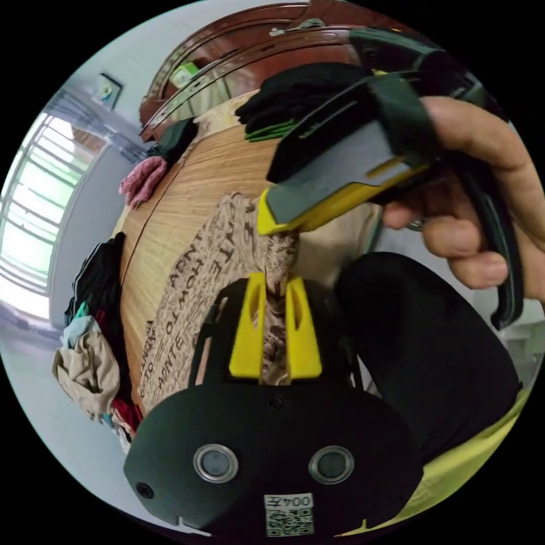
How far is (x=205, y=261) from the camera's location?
1.309 feet

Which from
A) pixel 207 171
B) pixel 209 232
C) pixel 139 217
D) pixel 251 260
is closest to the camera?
pixel 251 260

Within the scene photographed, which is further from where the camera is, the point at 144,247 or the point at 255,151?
the point at 144,247

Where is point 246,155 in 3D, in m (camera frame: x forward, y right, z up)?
(0.499, -0.105, 0.464)

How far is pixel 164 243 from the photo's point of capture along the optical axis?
566mm

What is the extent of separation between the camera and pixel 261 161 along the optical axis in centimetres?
44.7

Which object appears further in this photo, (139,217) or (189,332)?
(139,217)

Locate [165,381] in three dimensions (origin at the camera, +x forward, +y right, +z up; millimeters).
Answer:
(369, -342, -326)

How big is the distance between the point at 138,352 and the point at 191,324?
0.46m

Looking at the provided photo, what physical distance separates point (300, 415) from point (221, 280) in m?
0.34

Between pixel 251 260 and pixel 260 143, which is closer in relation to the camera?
pixel 251 260

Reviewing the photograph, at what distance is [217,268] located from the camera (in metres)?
0.37

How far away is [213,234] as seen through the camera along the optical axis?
0.40 metres

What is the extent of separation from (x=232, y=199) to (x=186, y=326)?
36.2 centimetres

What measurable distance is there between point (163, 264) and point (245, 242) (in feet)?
1.36

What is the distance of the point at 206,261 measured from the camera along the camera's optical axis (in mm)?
397

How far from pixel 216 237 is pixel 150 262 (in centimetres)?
44.6

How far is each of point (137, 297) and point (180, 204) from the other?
0.47 meters

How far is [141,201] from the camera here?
84.8cm

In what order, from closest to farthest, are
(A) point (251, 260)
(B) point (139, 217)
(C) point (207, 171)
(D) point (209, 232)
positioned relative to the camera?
(A) point (251, 260) → (D) point (209, 232) → (C) point (207, 171) → (B) point (139, 217)

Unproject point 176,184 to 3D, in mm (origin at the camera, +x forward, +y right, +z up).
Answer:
(677, -522, 501)

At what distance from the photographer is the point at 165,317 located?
43.3 centimetres

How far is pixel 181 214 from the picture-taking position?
562 millimetres
